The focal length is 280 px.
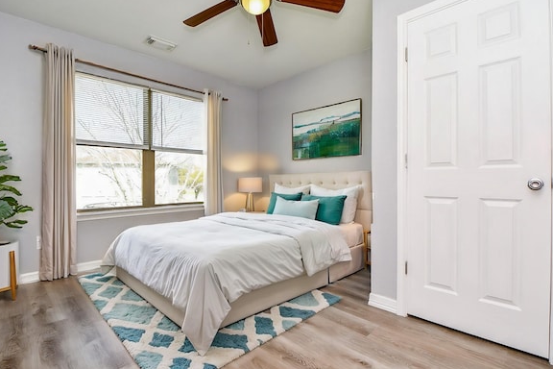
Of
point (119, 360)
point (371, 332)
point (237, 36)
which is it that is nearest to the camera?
point (119, 360)

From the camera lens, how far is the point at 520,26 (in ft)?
5.64

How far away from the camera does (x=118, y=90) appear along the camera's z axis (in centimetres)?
353

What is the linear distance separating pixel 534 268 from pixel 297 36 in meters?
3.04

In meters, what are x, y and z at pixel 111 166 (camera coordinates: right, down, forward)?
(-2.12, -0.23, 3.57)

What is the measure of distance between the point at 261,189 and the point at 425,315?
9.83 feet

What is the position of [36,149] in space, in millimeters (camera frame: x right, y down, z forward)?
(-2570, -378, 2948)

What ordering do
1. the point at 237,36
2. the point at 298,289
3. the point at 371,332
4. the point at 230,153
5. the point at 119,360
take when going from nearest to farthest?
the point at 119,360 < the point at 371,332 < the point at 298,289 < the point at 237,36 < the point at 230,153

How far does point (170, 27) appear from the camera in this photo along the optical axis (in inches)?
121

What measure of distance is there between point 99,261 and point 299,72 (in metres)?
3.85

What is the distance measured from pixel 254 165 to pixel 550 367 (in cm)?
427

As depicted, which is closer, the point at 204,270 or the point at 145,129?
the point at 204,270

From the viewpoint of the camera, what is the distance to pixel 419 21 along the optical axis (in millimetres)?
2113

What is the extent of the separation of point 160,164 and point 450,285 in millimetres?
3635

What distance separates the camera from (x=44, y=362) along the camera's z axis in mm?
1609

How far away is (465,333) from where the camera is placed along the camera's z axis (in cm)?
194

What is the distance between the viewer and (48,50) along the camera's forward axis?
2.91 m

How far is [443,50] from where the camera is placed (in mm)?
2011

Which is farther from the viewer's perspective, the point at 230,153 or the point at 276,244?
the point at 230,153

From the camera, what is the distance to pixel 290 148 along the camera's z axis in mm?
4655

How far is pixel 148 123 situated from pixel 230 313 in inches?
114

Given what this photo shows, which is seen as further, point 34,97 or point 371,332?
point 34,97

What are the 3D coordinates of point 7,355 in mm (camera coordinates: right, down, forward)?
(-1620, 1023, 1678)
